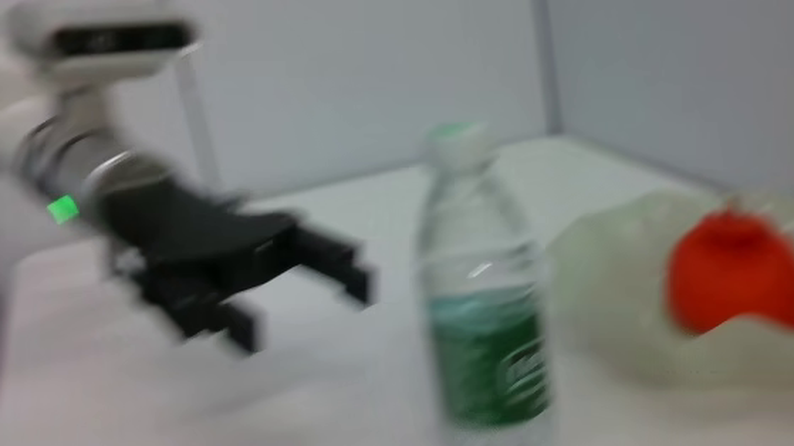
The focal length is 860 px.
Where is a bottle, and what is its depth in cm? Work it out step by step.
Position in the image: (483, 303)
Endpoints: (422, 302), (539, 290)
Size in the image = √((539 - 422)² + (302 - 290)²) = 118 px
Real size ≈ 5.8 cm
Distance = focal length × real size / size in the image = 860 × 5.8 / 118 = 42.3 cm
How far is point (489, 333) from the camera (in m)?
0.41
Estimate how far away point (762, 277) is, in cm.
51.6
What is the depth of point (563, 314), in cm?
59.2
